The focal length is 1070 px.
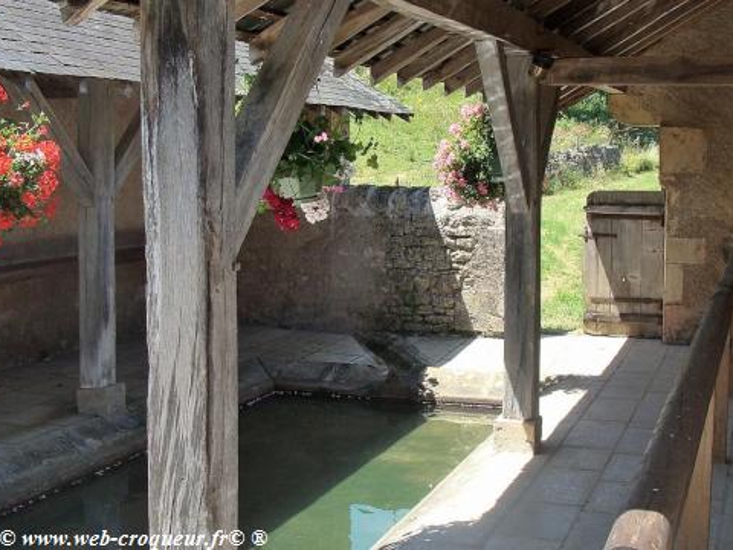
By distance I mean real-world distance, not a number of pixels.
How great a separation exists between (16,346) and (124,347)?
42.8 inches

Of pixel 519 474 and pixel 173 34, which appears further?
pixel 519 474

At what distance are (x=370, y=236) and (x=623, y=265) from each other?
2383 millimetres

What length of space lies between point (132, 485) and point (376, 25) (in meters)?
3.33

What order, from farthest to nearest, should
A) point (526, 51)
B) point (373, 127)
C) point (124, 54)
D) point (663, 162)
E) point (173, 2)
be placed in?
point (373, 127) > point (663, 162) > point (124, 54) > point (526, 51) > point (173, 2)

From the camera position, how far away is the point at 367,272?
10289 mm

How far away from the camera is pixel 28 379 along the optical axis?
820 centimetres

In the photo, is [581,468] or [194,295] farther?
[581,468]

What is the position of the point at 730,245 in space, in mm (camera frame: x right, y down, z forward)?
(2983, -244, 8733)

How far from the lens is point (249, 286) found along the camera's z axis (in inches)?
424

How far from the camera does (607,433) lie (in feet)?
21.9

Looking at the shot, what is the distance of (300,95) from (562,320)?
25.7 ft

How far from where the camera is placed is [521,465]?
6.00 meters

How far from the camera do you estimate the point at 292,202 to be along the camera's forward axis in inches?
204

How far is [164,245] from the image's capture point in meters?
2.60

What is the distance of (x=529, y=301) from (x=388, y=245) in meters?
4.26

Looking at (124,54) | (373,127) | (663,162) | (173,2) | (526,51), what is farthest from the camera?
(373,127)

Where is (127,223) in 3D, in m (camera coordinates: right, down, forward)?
(-2.23, -0.48, 9.98)

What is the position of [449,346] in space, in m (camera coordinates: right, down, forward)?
(0.75, 0.64, 9.60)

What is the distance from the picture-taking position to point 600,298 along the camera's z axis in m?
9.77

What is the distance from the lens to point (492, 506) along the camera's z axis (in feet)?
17.5

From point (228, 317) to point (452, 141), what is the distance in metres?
5.77
